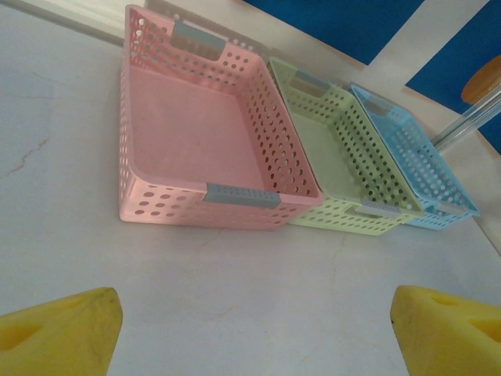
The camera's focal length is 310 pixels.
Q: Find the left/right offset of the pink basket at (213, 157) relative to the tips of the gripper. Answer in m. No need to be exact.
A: left 0.05
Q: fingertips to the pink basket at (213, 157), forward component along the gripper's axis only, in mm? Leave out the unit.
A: 321
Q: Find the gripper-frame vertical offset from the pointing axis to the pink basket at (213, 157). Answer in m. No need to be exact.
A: down 0.07
